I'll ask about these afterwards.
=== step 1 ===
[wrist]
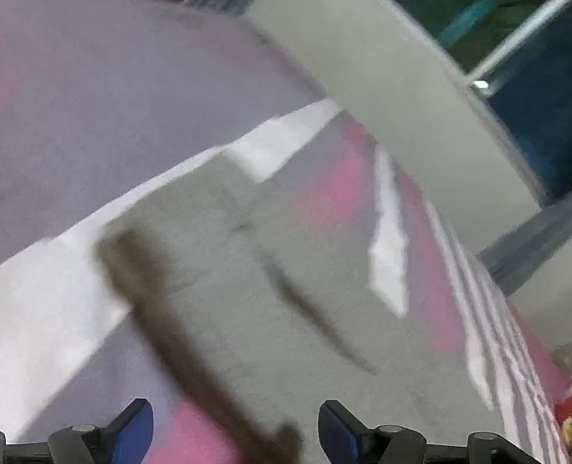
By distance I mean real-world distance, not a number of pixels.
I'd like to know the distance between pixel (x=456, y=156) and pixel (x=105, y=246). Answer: about 200.7 centimeters
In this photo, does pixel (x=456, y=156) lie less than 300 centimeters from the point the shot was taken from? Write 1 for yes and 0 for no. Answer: 1
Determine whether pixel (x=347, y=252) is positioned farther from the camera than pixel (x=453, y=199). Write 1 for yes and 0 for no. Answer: 0
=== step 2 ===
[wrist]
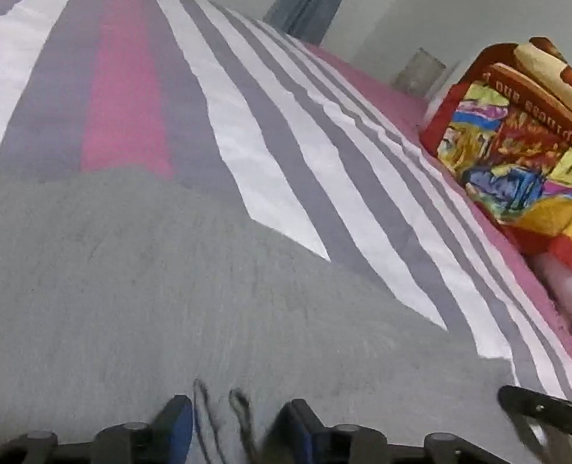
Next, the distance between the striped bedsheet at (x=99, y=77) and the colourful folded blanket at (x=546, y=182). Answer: about 75.3 centimeters
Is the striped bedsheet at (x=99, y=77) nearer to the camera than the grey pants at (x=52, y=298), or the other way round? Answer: the grey pants
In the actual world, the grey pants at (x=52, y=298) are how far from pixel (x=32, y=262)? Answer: about 1.8 centimeters
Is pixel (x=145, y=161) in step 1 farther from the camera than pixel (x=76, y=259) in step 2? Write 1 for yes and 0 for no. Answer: 1
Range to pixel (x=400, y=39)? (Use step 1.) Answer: about 179.1 centimeters
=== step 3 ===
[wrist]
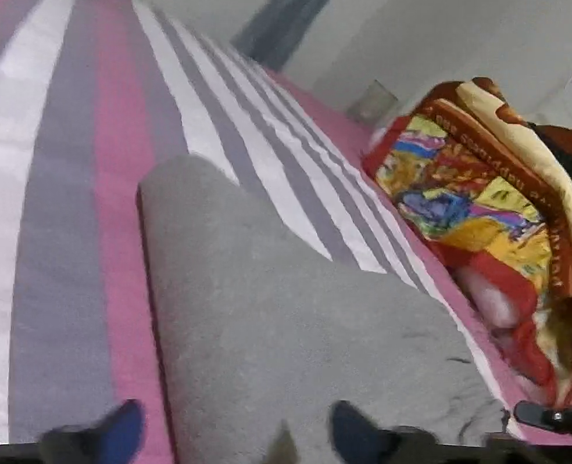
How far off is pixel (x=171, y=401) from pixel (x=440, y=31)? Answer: about 205.5 centimeters
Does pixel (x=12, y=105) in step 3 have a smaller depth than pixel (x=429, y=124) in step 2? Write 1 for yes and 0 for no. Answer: 1
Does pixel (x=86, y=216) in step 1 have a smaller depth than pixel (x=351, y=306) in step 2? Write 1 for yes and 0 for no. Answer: 1
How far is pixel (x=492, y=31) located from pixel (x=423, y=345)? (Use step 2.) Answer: about 169.9 centimeters
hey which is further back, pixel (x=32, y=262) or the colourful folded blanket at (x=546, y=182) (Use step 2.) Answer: the colourful folded blanket at (x=546, y=182)
